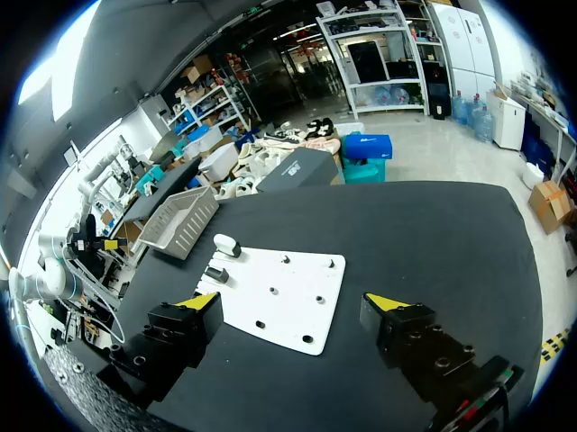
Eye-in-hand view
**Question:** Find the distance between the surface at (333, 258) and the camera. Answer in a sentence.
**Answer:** The distance between the lens and the surface at (333, 258) is 297mm.

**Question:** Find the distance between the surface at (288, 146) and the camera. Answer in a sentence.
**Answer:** The distance between the lens and the surface at (288, 146) is 1100mm.

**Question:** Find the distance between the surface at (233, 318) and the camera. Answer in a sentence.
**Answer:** The distance between the lens and the surface at (233, 318) is 291mm.

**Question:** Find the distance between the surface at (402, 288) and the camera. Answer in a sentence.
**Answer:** The distance between the lens and the surface at (402, 288) is 225mm.

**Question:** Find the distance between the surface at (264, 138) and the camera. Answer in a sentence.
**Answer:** The distance between the lens and the surface at (264, 138) is 1175mm.

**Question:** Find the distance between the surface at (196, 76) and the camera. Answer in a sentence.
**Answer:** The distance between the lens and the surface at (196, 76) is 2434mm.

